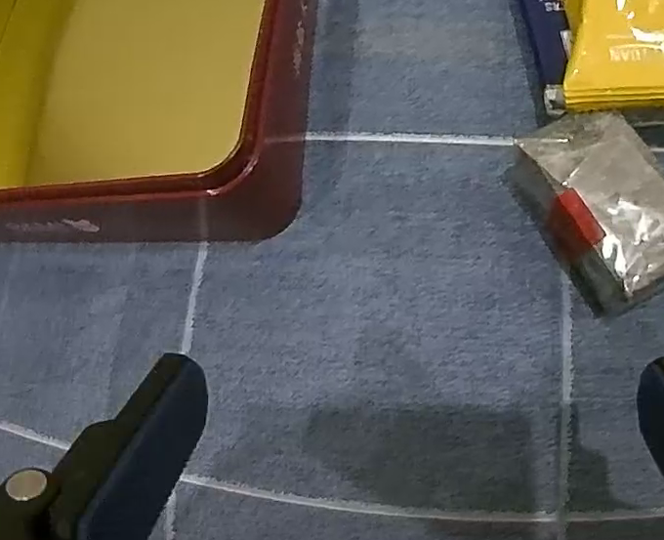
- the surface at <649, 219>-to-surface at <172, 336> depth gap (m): 0.05
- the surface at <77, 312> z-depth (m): 0.23
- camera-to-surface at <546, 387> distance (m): 0.19
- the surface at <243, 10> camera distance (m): 0.25
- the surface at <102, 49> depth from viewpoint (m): 0.26
